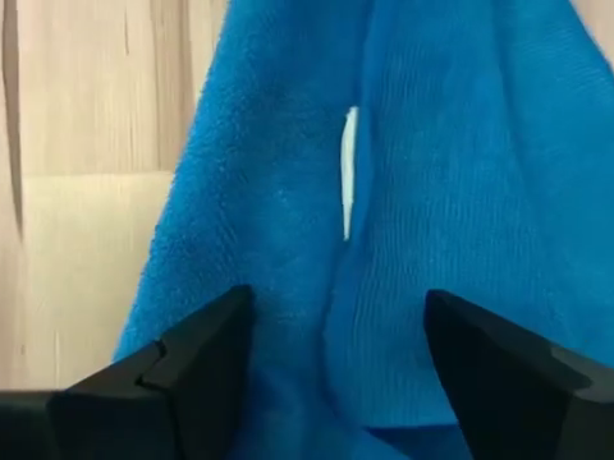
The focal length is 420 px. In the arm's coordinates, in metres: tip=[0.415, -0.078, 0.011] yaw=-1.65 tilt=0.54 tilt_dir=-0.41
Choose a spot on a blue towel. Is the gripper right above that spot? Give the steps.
Blue towel: at (518, 212)
Spot straight below the gripper: (339, 306)
Gap right in the picture ≈ 0.052 m
Gap up in the picture ≈ 0.025 m
Picture right, in the arm's axes = (cos(yaw), sin(yaw)) = (cos(-1.65), sin(-1.65)) = (-0.079, -0.997)
Picture up, in the arm's axes = (-sin(yaw), cos(yaw)) = (0.997, -0.079)
Move = gap right × picture right + gap up × picture up = 0.052 × (-0.079, -0.997) + 0.025 × (0.997, -0.079) = (0.021, -0.054) m
Goal = tip + move = (0.415, -0.078) + (0.021, -0.054) = (0.436, -0.132) m
Length of the move = √(0.021² + (-0.054)²) = 0.058 m
Lined up (within 0.02 m)? 0.058 ≥ 0.02, so no
